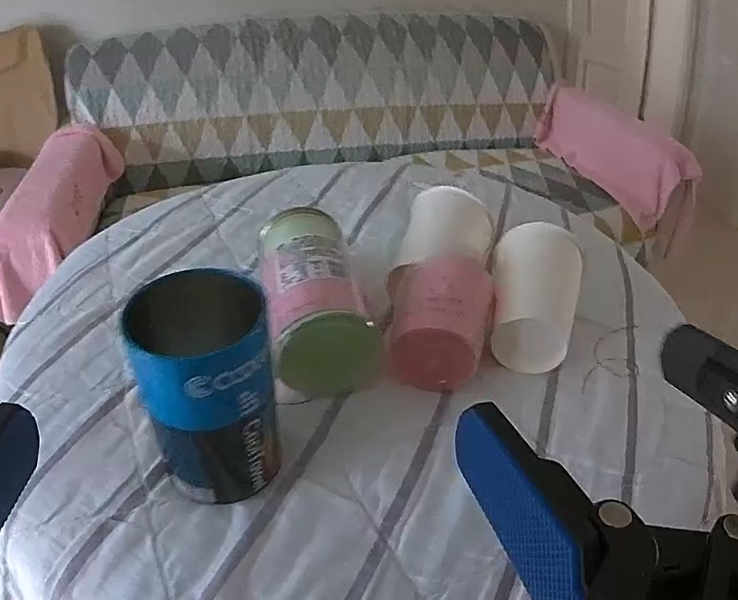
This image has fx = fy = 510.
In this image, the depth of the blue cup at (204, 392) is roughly 19.1 cm.
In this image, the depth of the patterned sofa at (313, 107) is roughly 135.8 cm.
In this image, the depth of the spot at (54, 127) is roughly 119.2 cm.
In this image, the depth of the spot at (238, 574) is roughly 21.0 cm.
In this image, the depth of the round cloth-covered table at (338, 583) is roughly 21.1 cm.
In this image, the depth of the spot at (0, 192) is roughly 104.0 cm.
